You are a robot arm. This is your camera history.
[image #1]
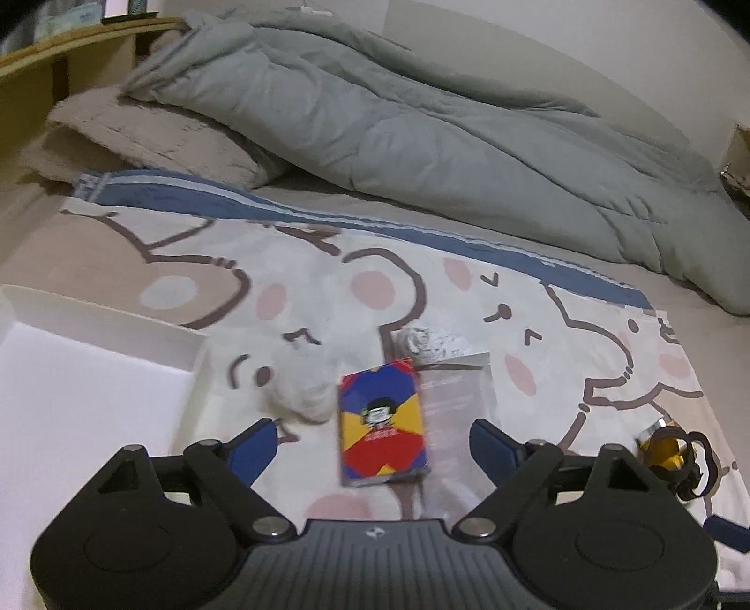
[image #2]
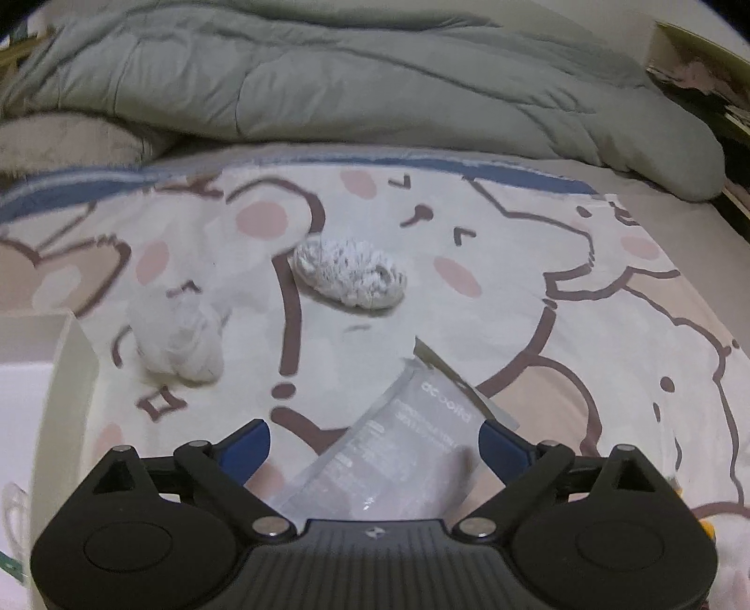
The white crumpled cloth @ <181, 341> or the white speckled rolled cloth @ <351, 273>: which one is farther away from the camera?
white speckled rolled cloth
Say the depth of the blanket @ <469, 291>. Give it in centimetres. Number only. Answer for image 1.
38.0
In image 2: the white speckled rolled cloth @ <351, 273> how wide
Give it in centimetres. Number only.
4.6
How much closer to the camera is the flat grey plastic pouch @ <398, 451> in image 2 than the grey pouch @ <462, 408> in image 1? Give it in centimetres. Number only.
8.8
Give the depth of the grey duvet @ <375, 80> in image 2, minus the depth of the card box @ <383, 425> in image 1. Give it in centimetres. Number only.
17.4
